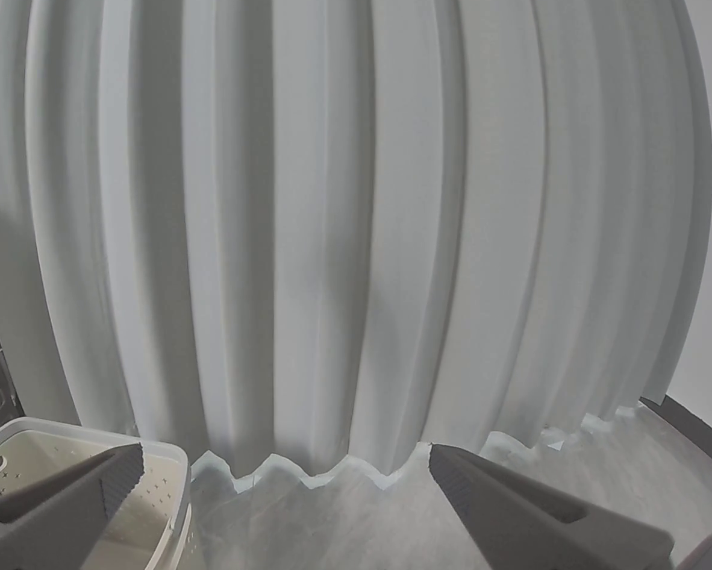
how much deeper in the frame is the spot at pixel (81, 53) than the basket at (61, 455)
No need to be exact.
2 inches.
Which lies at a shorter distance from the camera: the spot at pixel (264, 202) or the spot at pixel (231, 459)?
The spot at pixel (264, 202).
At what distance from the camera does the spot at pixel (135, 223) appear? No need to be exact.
19 inches.
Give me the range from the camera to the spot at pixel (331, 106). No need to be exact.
21 inches.
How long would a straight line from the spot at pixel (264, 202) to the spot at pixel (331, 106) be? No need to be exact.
9 inches.
